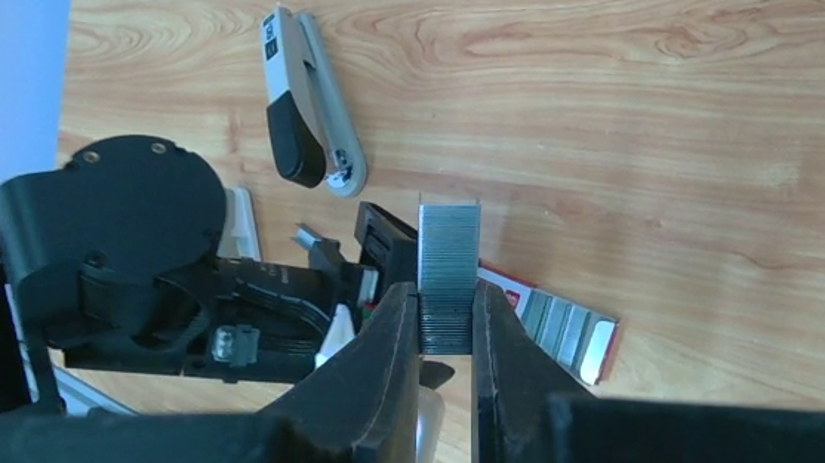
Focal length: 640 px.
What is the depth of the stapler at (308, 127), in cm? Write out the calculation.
Real size ~ 14.2 cm
Endpoints: (269, 15), (332, 193)
Size in the image = sqrt((332 - 269)**2 + (193 - 15)**2) = 189 px
Distance = focal length * real size / size in the image = 640 * 14.2 / 189 = 48.1 cm
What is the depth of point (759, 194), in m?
0.318
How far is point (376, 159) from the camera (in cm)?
46.0
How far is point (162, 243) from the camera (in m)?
0.207
